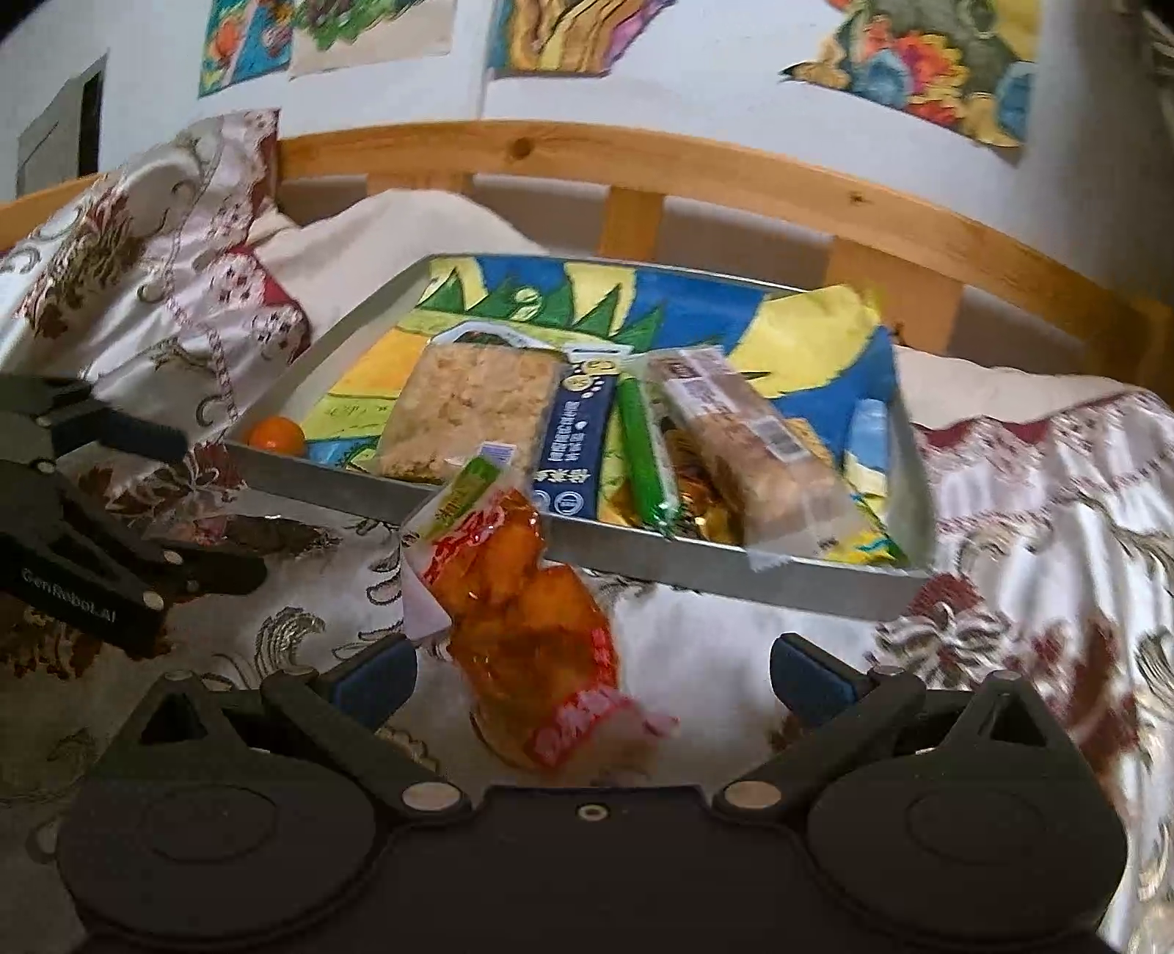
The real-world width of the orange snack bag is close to 0.052 m.
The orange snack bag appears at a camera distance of 0.175 m.
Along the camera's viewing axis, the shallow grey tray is 0.201 m out.
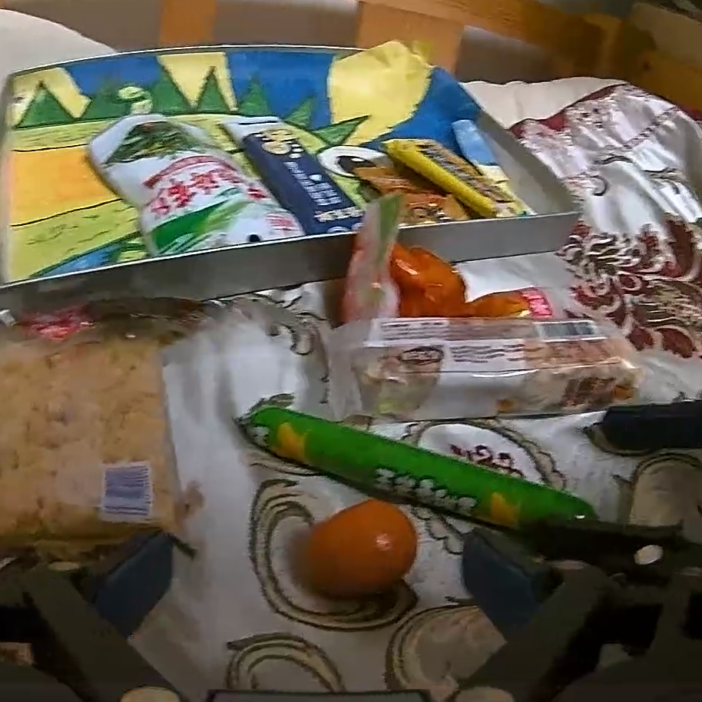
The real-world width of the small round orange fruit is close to 0.037 m.
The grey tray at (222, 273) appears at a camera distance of 0.258 m.
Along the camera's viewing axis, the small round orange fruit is 0.165 m out.
